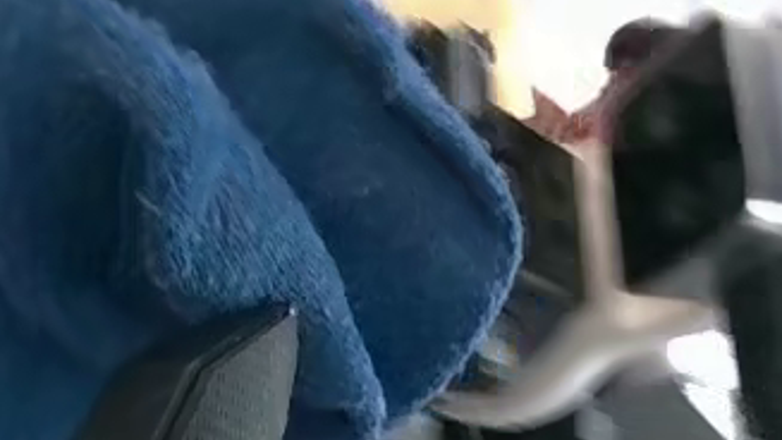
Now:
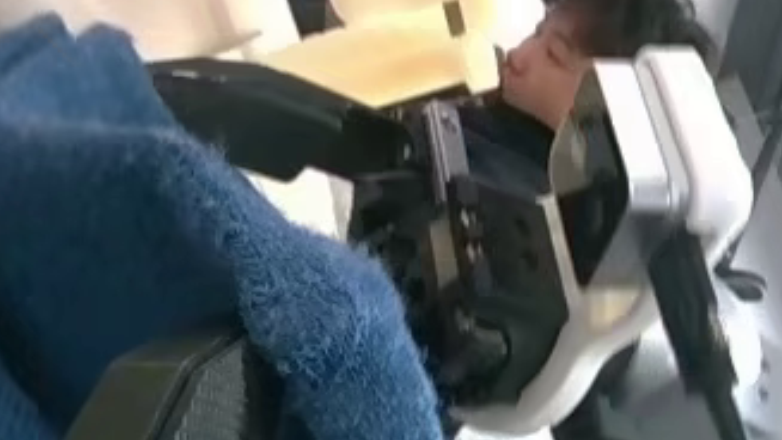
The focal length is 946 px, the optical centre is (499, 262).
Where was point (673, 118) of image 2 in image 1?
moved
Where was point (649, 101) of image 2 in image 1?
moved
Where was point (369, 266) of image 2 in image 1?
moved
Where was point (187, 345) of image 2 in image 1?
on the gripper
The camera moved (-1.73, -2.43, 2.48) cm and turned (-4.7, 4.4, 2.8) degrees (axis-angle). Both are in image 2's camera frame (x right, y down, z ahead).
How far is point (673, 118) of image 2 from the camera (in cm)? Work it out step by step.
Same point in image 1: it moved, so can't triangulate
Depth by eye ≈ 20.5 cm
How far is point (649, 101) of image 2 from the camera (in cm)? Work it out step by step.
Same point in image 1: it moved, so can't triangulate
Depth by eye ≈ 20.9 cm
